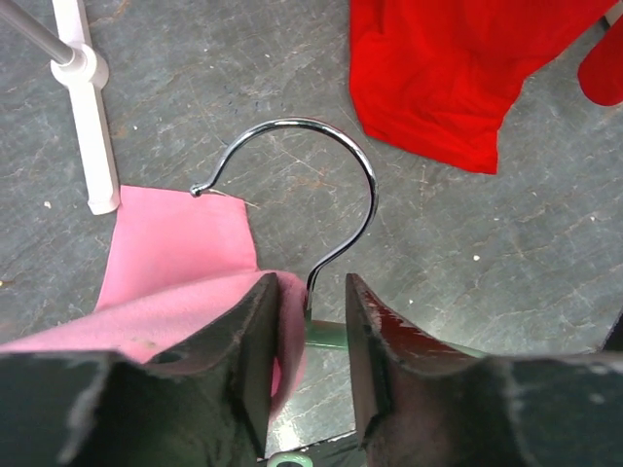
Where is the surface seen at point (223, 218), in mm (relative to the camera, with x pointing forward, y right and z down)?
(466, -115, -18)

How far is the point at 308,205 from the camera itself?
471 mm

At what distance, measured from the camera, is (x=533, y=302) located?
1.527 ft

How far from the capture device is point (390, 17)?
454mm

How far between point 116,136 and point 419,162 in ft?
1.256

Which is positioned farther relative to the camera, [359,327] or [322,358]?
[322,358]

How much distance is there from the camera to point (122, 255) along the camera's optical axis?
0.464 m

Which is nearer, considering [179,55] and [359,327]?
[359,327]

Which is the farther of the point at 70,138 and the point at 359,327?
the point at 70,138

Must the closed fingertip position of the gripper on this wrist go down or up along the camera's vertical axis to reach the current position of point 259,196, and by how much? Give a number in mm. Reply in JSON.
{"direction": "up", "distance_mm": 65}

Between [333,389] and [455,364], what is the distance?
42.4 centimetres

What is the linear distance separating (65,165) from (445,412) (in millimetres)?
551

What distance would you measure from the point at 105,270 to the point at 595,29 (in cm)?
69.9

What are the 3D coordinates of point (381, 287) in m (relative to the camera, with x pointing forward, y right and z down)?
(0.465, 0.078, 0.067)

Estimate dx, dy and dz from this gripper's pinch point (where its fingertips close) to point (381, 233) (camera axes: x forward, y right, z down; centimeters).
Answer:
(32.0, 8.1, -1.8)

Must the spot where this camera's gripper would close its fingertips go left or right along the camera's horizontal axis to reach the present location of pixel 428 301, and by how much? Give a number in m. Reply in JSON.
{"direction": "right", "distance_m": 0.139}

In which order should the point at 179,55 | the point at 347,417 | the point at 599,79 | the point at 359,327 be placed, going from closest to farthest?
the point at 359,327
the point at 599,79
the point at 347,417
the point at 179,55

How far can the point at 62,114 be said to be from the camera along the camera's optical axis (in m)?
0.477

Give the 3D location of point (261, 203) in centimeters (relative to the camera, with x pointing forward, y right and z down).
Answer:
(47.1, -6.9, -3.6)

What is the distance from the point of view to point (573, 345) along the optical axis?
462mm

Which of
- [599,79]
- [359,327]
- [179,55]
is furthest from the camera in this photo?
[179,55]

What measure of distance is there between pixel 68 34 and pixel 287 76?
10.78 inches

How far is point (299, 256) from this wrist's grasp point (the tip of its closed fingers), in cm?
31.8

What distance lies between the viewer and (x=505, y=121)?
18.99 inches

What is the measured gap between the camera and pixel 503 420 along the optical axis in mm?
32

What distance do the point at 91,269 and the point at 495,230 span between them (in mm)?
502

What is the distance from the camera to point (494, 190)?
47.5cm
